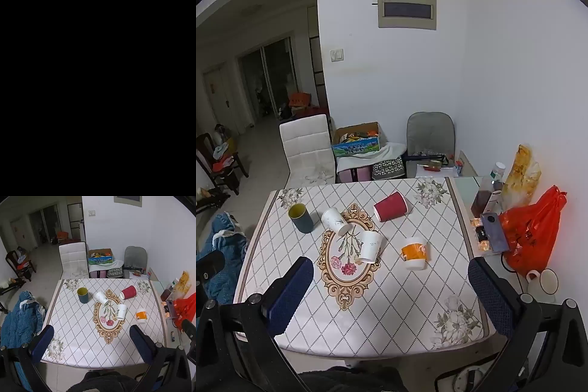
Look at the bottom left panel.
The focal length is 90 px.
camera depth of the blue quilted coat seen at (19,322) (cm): 72.9
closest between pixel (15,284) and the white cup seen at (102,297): white cup seen at (102,297)
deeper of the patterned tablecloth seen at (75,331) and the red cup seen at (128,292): red cup
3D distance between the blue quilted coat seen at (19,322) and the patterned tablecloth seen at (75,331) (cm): 77.3
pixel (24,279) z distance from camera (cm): 187.0
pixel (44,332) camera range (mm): 85
